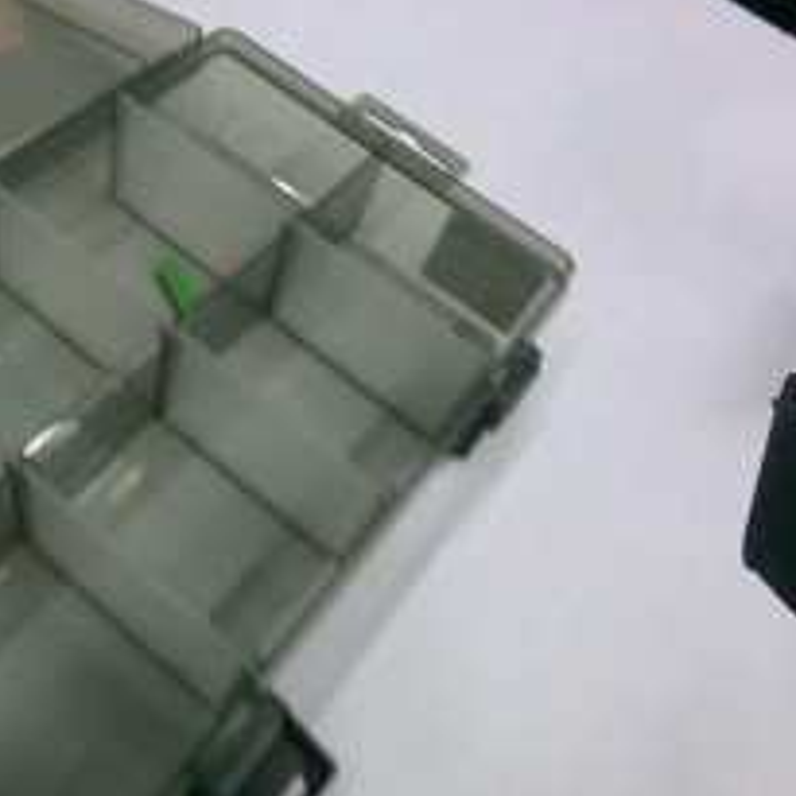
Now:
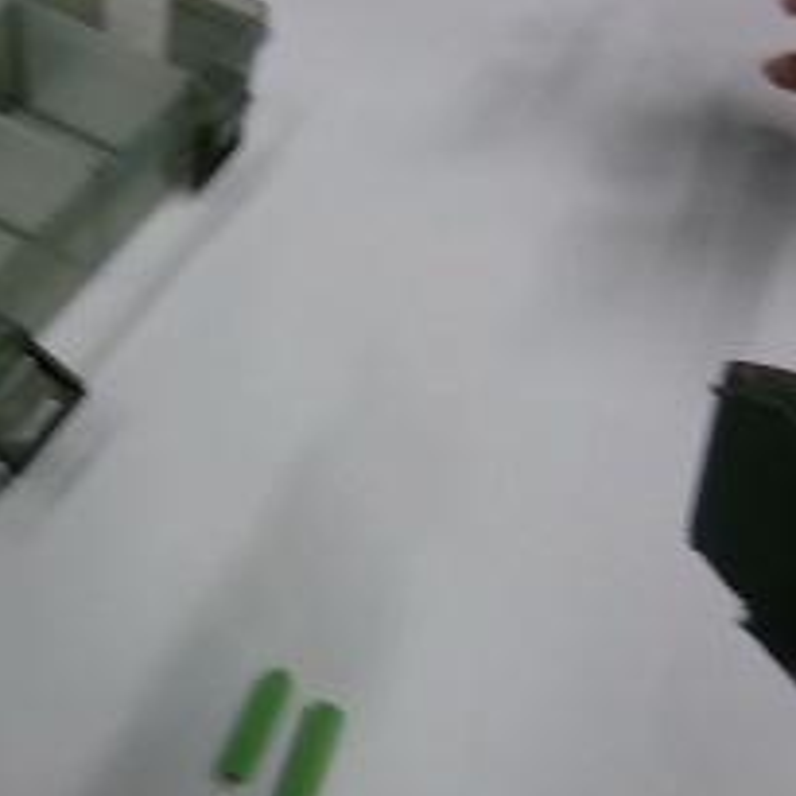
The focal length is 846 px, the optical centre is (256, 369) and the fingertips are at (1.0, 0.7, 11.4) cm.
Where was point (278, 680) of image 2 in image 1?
out of view
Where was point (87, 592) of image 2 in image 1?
out of view
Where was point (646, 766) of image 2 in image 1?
out of view
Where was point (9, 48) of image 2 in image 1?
[273, 268]
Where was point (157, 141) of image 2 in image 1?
[447, 430]
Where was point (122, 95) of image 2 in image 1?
[397, 345]
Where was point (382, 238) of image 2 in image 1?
[656, 535]
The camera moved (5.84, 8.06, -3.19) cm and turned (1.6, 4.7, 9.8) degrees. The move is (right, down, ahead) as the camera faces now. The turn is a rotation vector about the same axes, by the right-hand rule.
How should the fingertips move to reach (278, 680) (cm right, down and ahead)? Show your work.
In image 1: out of view, so can't triangulate
Depth ~ 19.0 cm
Right of the camera = (x - centre x) * depth / focal length = (278 - 256) * 19.0 / 846 = 0.5 cm
Down from the camera = (y - centre y) * depth / focal length = (680 - 369) * 19.0 / 846 = 7.0 cm
Offset = (right, down, depth) - fingertips = (0.5, 7.0, 19.0) - (1.0, 0.7, 11.4) = (-0.5, 6.3, 7.6) cm
If I closed now, would that point be between the fingertips? no
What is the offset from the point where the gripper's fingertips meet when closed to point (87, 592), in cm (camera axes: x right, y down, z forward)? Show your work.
In image 1: out of view, so can't triangulate
Depth ~ 19.7 cm
Right of the camera = (x - centre x) * depth / focal length = (87 - 256) * 19.7 / 846 = -3.9 cm
Down from the camera = (y - centre y) * depth / focal length = (592 - 369) * 19.7 / 846 = 5.2 cm
Offset = (right, down, depth) - fingertips = (-3.9, 5.2, 19.7) - (1.0, 0.7, 11.4) = (-4.9, 4.5, 8.3) cm
If I closed now, would that point be between the fingertips? no
